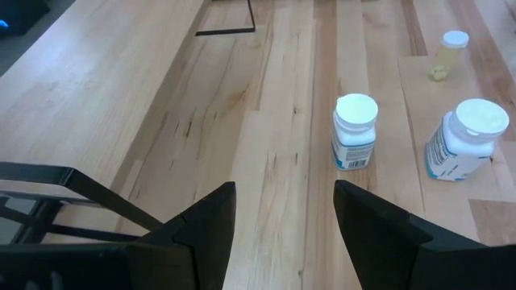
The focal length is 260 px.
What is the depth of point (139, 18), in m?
0.29
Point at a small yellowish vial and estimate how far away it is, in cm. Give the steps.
Position in the image: (455, 39)
Edge pixels: (438, 51), (456, 60)
Size in the image = sqrt((456 - 438)^2 + (60 - 51)^2) = 20 px
Real size ≈ 2.4 cm
Distance = focal length * real size / size in the image = 260 * 2.4 / 20 = 31.2 cm
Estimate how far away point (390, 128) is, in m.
0.33
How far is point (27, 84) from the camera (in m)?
0.26
